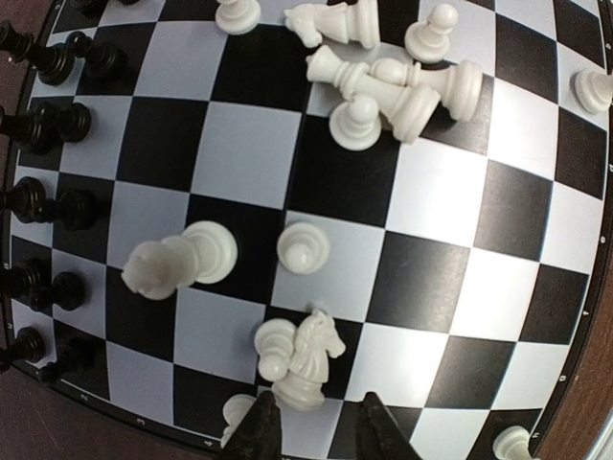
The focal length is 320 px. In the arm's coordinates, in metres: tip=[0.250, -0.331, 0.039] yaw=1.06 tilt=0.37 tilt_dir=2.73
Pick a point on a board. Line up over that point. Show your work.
Board: pixel (458, 285)
Spot straight below the gripper: (318, 406)
Error right in the image ~ 0.047 m
Error up in the image ~ 0.037 m
Image right, in the arm's axes = (cos(yaw), sin(yaw)) = (cos(1.06), sin(1.06)) = (0.489, 0.872)
Image up, in the arm's axes = (-sin(yaw), cos(yaw)) = (-0.872, 0.489)
Move = error right * image right + error up * image up = 0.047 * (0.489, 0.872) + 0.037 * (-0.872, 0.489) = (-0.009, 0.059) m
New position = tip + move = (0.250, -0.331) + (-0.009, 0.059) = (0.241, -0.272) m
Distance to move = sqrt((-0.009)**2 + 0.059**2) = 0.060 m
Already lined up (within 0.02 m)? 0.060 >= 0.02, so no
